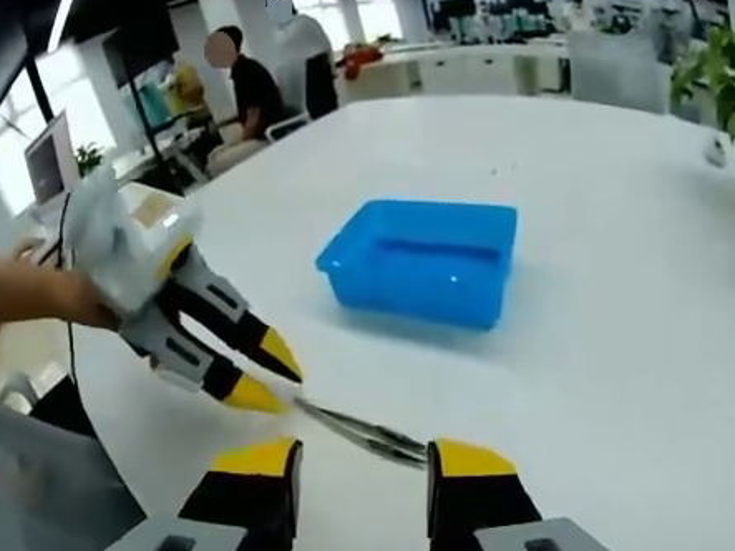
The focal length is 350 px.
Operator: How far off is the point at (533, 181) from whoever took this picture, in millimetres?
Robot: 452 millimetres
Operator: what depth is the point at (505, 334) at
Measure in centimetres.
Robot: 26.9 centimetres
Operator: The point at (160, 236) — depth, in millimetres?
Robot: 164 millimetres
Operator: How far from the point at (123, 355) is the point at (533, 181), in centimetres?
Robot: 59.8 centimetres
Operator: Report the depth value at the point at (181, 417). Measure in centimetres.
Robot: 26.8 centimetres
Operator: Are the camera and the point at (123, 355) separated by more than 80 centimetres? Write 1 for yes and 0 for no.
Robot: 0
